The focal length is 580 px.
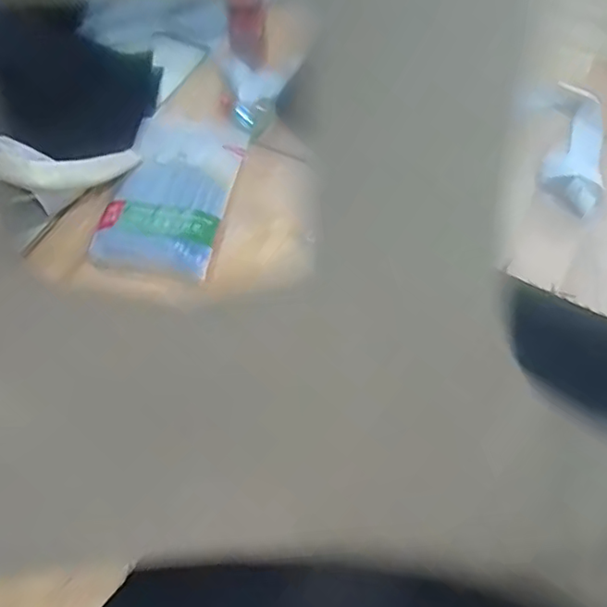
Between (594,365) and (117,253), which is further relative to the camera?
(117,253)

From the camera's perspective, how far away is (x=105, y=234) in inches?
20.63

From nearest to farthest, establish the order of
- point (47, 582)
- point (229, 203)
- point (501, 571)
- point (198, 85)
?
point (501, 571) → point (47, 582) → point (229, 203) → point (198, 85)

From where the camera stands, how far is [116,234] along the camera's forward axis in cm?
52.0

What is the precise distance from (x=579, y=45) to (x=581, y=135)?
131 millimetres

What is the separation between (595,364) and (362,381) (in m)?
0.22

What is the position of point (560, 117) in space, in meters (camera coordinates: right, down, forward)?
(0.260, -0.187, 0.583)

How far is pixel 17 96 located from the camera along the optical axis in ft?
1.45

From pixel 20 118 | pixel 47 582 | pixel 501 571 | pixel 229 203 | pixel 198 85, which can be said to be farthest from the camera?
pixel 198 85

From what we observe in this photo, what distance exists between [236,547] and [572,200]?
1.381 feet

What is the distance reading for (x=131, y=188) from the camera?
21.60 inches

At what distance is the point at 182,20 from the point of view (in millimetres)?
709

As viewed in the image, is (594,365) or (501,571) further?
(594,365)

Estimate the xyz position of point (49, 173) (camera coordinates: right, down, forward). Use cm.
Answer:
(-22.7, -11.6, 51.5)

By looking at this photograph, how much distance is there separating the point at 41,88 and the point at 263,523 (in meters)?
0.37

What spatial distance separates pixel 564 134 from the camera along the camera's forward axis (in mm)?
576

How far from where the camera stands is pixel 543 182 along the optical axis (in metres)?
0.55

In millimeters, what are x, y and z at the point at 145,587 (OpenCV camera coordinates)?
(-111, 199, 404)

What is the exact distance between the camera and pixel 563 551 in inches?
12.83

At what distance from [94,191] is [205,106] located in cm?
14.3

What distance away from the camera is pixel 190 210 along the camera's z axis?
1.759 feet

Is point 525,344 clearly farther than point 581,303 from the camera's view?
No

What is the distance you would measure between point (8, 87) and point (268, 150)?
0.777 ft
